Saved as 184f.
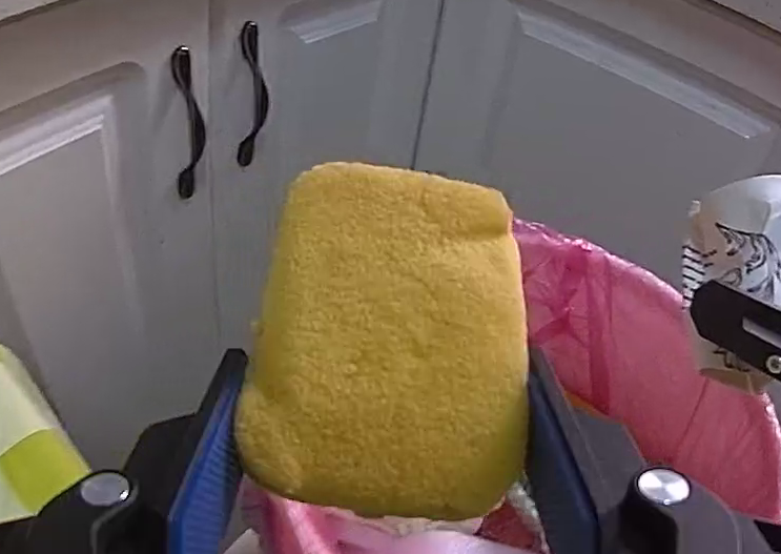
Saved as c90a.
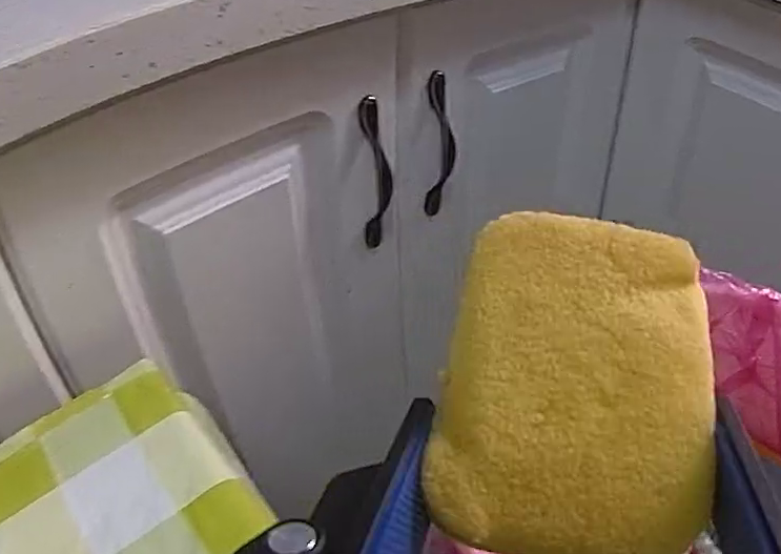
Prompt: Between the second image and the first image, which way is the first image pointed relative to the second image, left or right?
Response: Right.

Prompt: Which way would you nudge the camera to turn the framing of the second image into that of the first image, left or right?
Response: Right.

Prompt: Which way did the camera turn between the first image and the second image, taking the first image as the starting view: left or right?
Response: Left.

